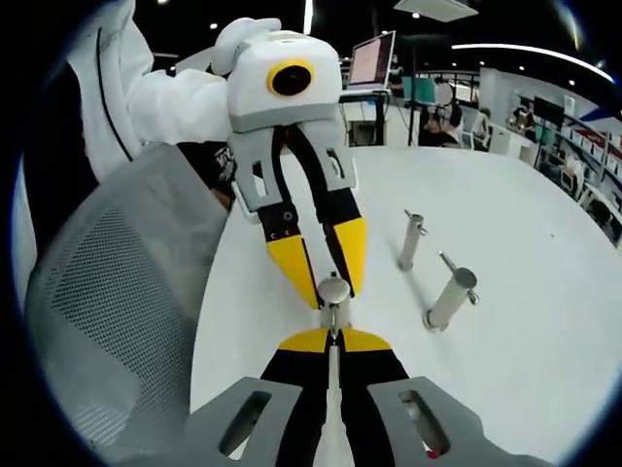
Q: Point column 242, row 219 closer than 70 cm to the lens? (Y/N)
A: Y.
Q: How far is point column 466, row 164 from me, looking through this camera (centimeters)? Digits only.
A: 46.4
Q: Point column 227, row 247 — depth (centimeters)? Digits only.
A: 25.7
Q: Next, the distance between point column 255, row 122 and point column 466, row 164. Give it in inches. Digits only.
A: 23.3
